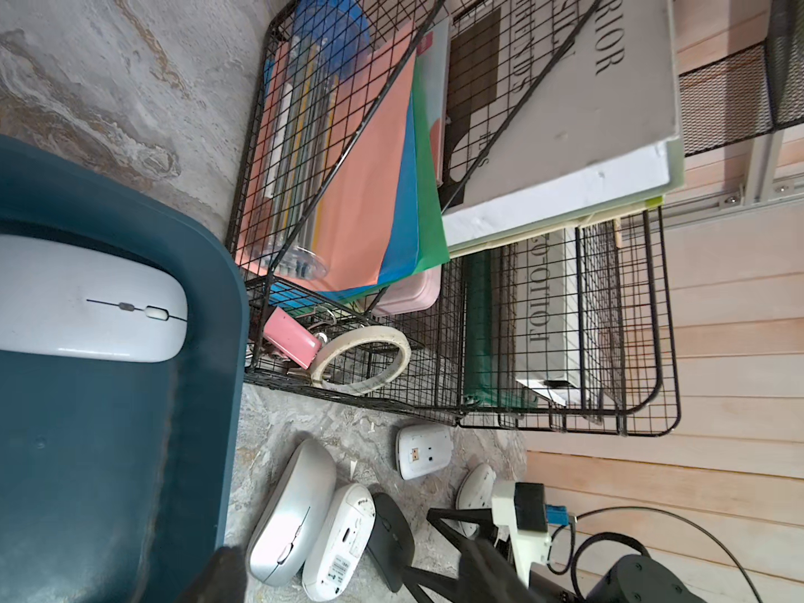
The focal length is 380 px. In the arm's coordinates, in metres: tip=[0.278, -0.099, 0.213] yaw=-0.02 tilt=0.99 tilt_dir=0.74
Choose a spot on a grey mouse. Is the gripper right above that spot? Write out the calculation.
Grey mouse: pixel (293, 518)
Where the gripper would land: (110, 466)
Error right in the image ≈ 0.126 m
Error up in the image ≈ -0.049 m
Image right, in the arm's axes = (cos(yaw), sin(yaw)) = (cos(-0.02), sin(-0.02)) = (1.000, -0.020)
Image up, in the arm's axes = (-sin(yaw), cos(yaw)) = (0.020, 1.000)
Move = error right · image right + error up · image up = 0.126 · (1.000, -0.020) + (-0.049) · (0.020, 1.000) = (0.125, -0.052) m
New position = tip + move = (0.278, -0.099) + (0.125, -0.052) = (0.403, -0.151) m
Distance to move = √(0.125² + (-0.052)²) = 0.135 m
Lined up (within 0.02 m)? 0.135 ≥ 0.02, so no
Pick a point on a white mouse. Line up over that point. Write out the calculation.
White mouse: pixel (39, 297)
Where the gripper would land: (110, 466)
Error right in the image ≈ -0.045 m
Error up in the image ≈ 0.086 m
Image right, in the arm's axes = (cos(yaw), sin(yaw)) = (cos(-0.02), sin(-0.02)) = (1.000, -0.020)
Image up, in the arm's axes = (-sin(yaw), cos(yaw)) = (0.020, 1.000)
Move = error right · image right + error up · image up = -0.045 · (1.000, -0.020) + 0.086 · (0.020, 1.000) = (-0.043, 0.087) m
New position = tip + move = (0.278, -0.099) + (-0.043, 0.087) = (0.235, -0.012) m
Distance to move = √((-0.043)² + 0.087²) = 0.097 m
Already lined up (within 0.02 m)? 0.097 ≥ 0.02, so no
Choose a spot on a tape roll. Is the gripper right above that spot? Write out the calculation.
Tape roll: pixel (371, 333)
Where the gripper would land: (110, 466)
Error right in the image ≈ 0.151 m
Error up in the image ≈ 0.086 m
Image right, in the arm's axes = (cos(yaw), sin(yaw)) = (cos(-0.02), sin(-0.02)) = (1.000, -0.020)
Image up, in the arm's axes = (-sin(yaw), cos(yaw)) = (0.020, 1.000)
Move = error right · image right + error up · image up = 0.151 · (1.000, -0.020) + 0.086 · (0.020, 1.000) = (0.153, 0.083) m
New position = tip + move = (0.278, -0.099) + (0.153, 0.083) = (0.431, -0.016) m
Distance to move = √(0.153² + 0.083²) = 0.174 m
Lined up (within 0.02 m)? 0.174 ≥ 0.02, so no
